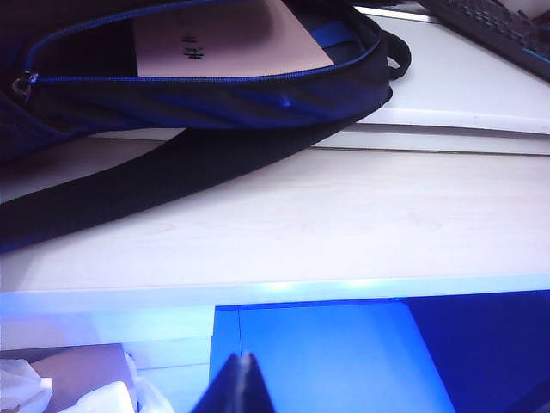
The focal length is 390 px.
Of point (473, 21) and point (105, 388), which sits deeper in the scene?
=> point (473, 21)
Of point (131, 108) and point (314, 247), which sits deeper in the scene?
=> point (314, 247)
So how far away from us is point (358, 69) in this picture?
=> approximately 30.0 centimeters
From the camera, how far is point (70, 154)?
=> approximately 32.4 centimeters
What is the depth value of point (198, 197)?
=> approximately 32.3 centimeters
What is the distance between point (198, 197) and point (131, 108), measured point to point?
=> approximately 9.5 centimeters
